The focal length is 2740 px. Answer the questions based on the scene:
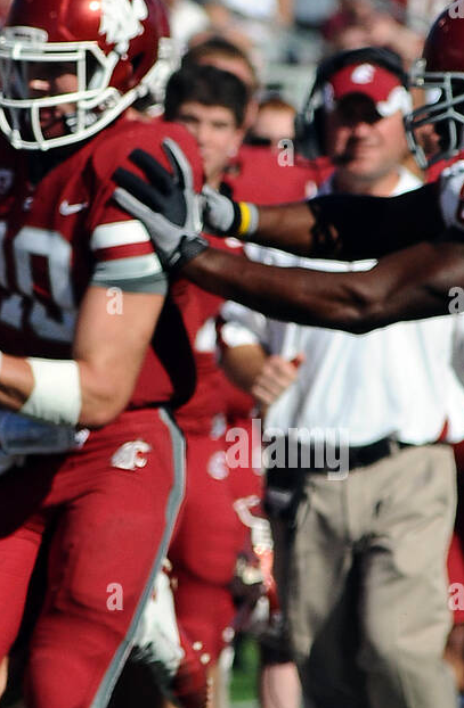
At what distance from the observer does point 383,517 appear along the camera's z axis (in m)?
6.89

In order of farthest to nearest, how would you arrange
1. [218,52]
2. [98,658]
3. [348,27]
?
[348,27], [218,52], [98,658]

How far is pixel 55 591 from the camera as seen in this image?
16.8 feet

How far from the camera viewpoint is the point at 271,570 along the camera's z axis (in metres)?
8.80

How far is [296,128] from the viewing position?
8.22m

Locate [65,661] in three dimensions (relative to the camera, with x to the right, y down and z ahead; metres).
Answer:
(-0.31, 0.57, 5.02)

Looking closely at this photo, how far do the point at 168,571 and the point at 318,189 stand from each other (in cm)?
116

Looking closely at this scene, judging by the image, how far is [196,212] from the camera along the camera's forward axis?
472 cm

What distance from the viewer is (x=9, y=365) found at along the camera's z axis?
4.83 meters

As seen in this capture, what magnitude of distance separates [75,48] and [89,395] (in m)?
0.71

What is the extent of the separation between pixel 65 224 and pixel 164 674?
5.14 ft

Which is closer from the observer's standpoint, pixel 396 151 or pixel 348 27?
pixel 396 151

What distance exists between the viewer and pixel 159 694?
25.2ft

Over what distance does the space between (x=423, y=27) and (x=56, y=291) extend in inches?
366

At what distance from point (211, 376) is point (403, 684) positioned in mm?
1512

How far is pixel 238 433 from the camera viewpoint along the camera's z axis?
348 inches

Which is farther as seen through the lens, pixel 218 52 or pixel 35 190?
pixel 218 52

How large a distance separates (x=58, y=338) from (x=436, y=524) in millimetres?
2000

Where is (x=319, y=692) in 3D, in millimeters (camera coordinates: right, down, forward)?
(221, 853, 6851)

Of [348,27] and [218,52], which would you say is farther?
[348,27]

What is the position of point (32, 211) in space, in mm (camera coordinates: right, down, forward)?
(-375, -268, 5172)

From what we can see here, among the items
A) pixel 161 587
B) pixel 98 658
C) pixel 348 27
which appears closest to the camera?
pixel 98 658

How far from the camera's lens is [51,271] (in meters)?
5.13
